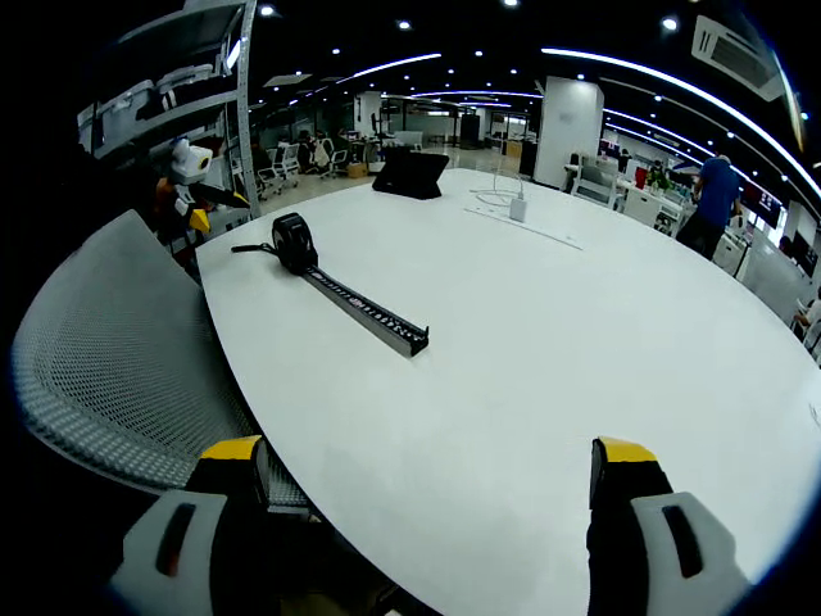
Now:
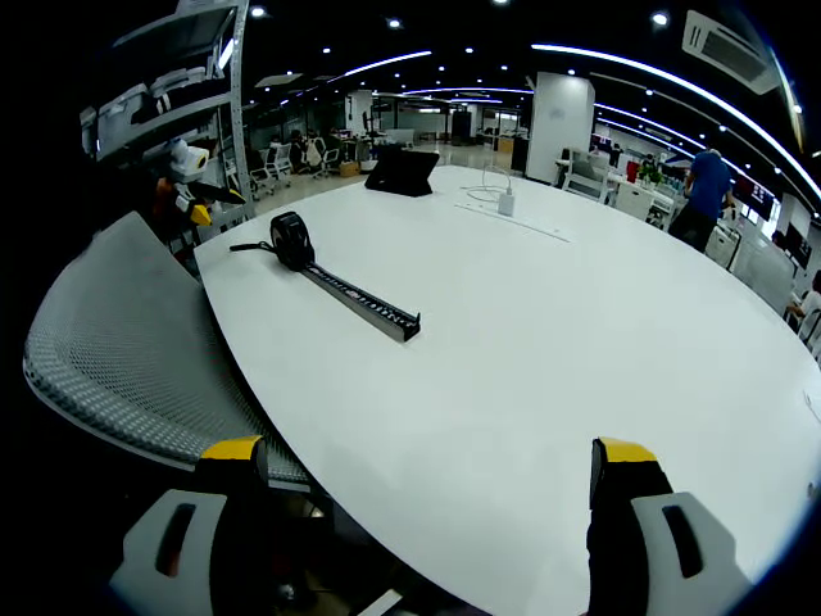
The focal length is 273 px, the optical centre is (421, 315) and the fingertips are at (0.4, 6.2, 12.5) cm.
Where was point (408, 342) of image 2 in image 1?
[415, 357]
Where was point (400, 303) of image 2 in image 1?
[407, 315]
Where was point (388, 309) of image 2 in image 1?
[394, 321]
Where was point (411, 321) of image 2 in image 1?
[419, 335]
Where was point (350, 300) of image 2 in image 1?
[354, 309]
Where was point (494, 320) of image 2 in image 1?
[505, 332]
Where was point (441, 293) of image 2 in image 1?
[450, 302]
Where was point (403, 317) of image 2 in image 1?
[410, 330]
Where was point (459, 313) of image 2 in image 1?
[469, 325]
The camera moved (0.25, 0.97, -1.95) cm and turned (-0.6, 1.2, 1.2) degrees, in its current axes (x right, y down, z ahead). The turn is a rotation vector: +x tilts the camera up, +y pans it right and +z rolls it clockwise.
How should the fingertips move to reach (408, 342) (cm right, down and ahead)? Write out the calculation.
Same point in image 1: (415, 357)
Lens distortion: small
With the camera's turn undone = (415, 357) rotated by (0.6, -1.2, -1.2) degrees = (410, 354)
Disparity in y = 354 − 342 = 12 px
Pixels from centre = 354 − 315 = 39 px
Depth = (focal length × move down − pixels from centre × move ahead) / disparity = (273 × 0.97 − 39 × (-1.95)) / 12 = (264.81 − (-76.05)) / 12 = 340.86 / 12 = 28.4 cm
Right of the camera = (x − centre x) × depth / focal length = (408 − 421) × 28.4 / 273 = -1.4 cm
Down from the camera = (y − centre y) × depth / focal length = (342 − 315) × 28.4 / 273 = 2.8 cm
Offset = (right, down, depth) − fingertips = (-1.4, 2.8, 28.4) − (0.4, 6.2, 12.5) = (-1.8, -3.4, 15.9) cm
Would closing now pinch that exact spot? no
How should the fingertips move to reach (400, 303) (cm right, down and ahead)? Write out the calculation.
Same point in image 1: (407, 315)
Lens distortion: small
With the camera's turn undone = (407, 315) rotated by (0.6, -1.2, -1.2) degrees = (401, 312)
Disparity in y = 312 − 303 = 9 px, too small to triangulate
Depth ≈ 34.0 cm
Right of the camera = (x − centre x) × depth / focal length = (400 − 421) × 34.0 / 273 = -2.6 cm
Down from the camera = (y − centre y) × depth / focal length = (303 − 315) × 34.0 / 273 = -1.5 cm
Offset = (right, down, depth) − fingertips = (-2.6, -1.5, 34.0) − (0.4, 6.2, 12.5) = (-3.0, -7.7, 21.5) cm
Would closing now pinch that exact spot? no
